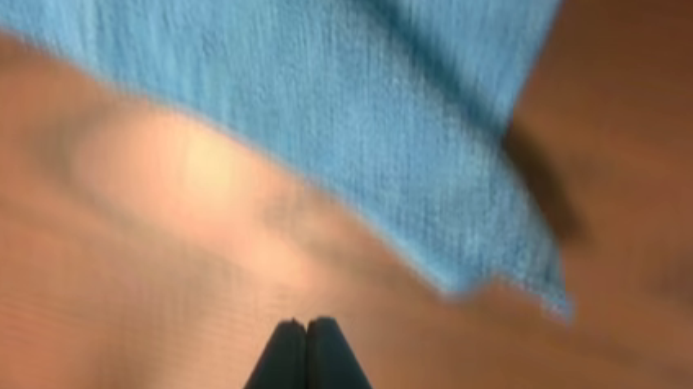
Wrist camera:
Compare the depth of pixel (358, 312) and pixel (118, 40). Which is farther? pixel (358, 312)
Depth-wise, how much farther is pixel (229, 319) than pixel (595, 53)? 60 mm
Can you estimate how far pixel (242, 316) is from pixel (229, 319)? 6 mm
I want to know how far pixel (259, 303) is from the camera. 216 mm
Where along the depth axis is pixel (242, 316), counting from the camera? 220 mm
